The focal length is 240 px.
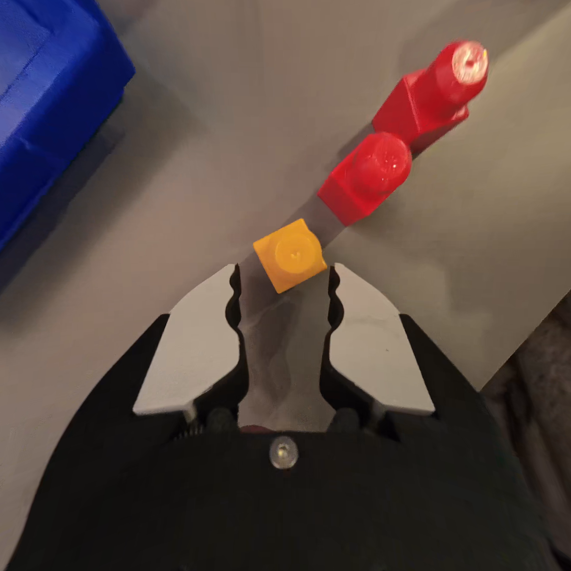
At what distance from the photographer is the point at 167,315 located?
0.295ft

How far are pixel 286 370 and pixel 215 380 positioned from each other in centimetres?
11.4

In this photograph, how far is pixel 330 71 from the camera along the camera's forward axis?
6.31 inches

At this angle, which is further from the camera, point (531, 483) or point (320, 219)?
point (531, 483)

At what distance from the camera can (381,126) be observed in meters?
0.157

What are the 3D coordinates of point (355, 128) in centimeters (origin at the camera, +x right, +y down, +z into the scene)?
(4.8, -10.8, 16.5)

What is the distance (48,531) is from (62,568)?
10mm

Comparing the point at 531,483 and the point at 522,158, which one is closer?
the point at 522,158

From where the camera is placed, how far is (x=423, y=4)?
0.529ft

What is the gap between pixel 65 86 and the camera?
0.344 ft

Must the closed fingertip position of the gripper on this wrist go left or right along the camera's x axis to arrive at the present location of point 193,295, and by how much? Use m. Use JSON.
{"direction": "left", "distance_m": 0.038}

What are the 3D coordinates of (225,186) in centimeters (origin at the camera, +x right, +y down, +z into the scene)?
(-4.0, -6.7, 16.1)

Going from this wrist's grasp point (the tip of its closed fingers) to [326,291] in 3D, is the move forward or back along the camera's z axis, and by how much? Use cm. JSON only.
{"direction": "forward", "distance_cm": 2.9}

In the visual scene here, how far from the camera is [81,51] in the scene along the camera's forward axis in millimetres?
102

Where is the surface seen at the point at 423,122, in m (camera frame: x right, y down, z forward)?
(0.075, -0.089, 0.130)

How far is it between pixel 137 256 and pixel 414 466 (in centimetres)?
17.6

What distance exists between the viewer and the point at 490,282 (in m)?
0.182

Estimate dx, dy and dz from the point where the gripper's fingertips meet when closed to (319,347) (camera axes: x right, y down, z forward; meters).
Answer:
(0.025, 0.055, 0.031)

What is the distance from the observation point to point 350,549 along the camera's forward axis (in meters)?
0.038

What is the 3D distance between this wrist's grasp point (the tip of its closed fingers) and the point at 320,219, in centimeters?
5.0

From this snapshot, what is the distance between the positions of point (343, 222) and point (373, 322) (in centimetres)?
9.7

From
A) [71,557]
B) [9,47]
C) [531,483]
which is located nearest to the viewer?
[71,557]

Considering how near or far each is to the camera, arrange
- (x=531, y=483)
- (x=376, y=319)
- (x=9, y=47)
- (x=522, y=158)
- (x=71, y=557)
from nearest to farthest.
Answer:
(x=71, y=557), (x=376, y=319), (x=9, y=47), (x=522, y=158), (x=531, y=483)

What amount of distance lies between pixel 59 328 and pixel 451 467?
213mm

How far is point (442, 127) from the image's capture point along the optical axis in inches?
5.23

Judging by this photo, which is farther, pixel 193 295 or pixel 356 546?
pixel 193 295

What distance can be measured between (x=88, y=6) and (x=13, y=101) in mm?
50
